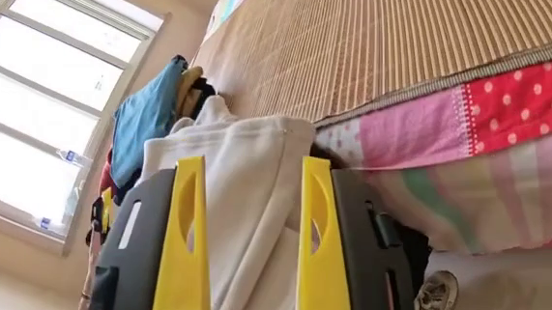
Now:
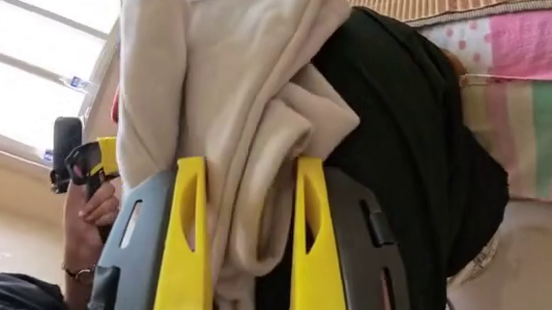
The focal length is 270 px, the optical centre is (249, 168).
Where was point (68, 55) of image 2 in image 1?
[64, 130]
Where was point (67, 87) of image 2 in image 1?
[63, 160]
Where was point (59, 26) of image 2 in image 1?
[56, 102]
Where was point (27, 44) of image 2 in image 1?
[27, 118]
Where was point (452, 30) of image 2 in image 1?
[332, 132]
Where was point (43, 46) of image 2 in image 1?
[42, 121]
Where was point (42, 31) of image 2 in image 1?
[40, 106]
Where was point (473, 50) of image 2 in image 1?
[347, 148]
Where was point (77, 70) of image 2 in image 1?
[73, 144]
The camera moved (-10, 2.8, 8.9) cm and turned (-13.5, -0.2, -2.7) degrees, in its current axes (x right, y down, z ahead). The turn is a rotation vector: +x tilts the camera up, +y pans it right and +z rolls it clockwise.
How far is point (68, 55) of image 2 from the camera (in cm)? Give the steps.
Match in image 1: (64, 130)
Lens distortion: too large to triangulate
Depth by eye ~ 143.2 cm
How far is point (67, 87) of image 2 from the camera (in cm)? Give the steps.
Match in image 1: (63, 160)
Lens distortion: too large to triangulate
Depth by eye ~ 143.5 cm
